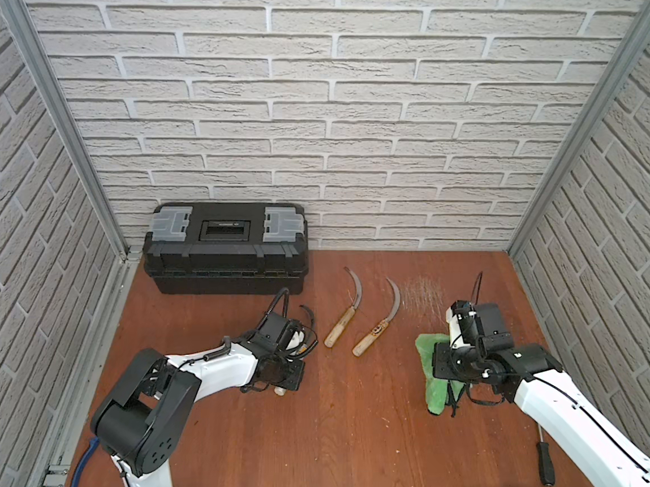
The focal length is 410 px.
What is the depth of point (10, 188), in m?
0.777
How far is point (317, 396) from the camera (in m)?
0.942
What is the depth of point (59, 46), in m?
0.831
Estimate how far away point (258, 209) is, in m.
1.080
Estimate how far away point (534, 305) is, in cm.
116.7
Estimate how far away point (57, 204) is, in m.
0.942
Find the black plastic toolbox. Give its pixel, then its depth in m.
(227, 248), 0.998 m
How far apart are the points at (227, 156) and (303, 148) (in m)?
0.193
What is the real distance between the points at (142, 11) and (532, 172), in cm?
98.6
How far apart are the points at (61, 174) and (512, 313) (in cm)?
118.4
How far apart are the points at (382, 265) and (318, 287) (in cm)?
21.2
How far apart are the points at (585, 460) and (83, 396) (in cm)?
96.6
